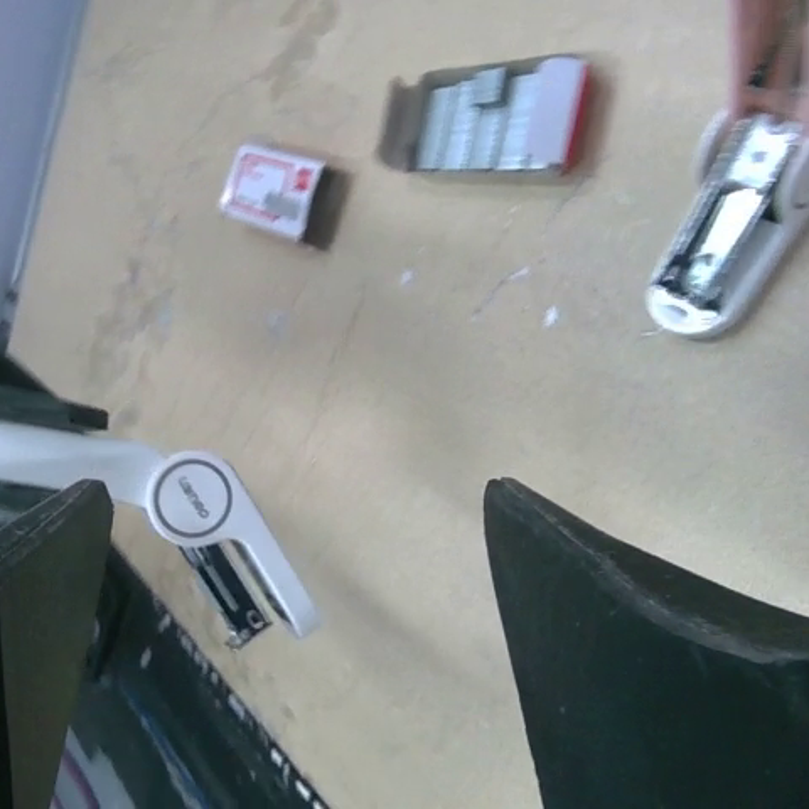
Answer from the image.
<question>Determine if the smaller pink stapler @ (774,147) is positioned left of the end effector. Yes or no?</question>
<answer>No.</answer>
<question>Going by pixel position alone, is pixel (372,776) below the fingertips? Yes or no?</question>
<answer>Yes.</answer>
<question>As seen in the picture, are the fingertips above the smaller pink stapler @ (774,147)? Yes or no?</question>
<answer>No.</answer>
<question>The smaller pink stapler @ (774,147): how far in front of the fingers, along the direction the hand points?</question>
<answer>About 90 mm.</answer>
